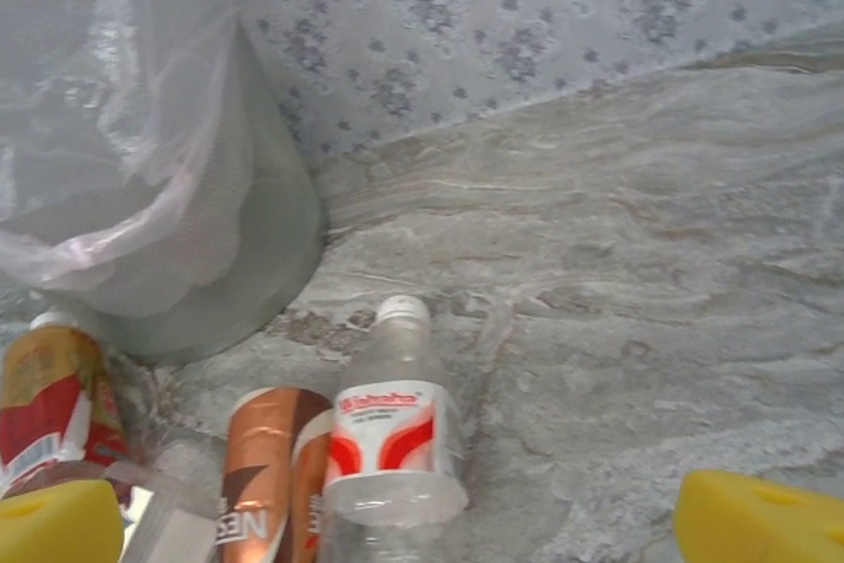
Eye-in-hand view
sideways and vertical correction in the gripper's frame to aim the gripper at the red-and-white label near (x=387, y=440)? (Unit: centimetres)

The alignment correction needed for the red-and-white label near (x=387, y=440) in the tool frame is 0.2 centimetres to the left and 9.9 centimetres down.

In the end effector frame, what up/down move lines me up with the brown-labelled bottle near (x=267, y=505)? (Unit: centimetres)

Should be 12.9 centimetres down.

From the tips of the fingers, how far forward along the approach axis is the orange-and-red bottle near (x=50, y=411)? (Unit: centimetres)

21.0 centimetres in the pointing direction.

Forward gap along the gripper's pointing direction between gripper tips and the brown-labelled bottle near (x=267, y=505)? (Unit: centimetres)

12.3 centimetres more.

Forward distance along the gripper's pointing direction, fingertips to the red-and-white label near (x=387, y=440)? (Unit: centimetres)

Around 13.3 centimetres to go.

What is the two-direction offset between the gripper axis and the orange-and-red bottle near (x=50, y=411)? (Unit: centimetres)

Shift 20.9 centimetres to the left and 14.3 centimetres down.

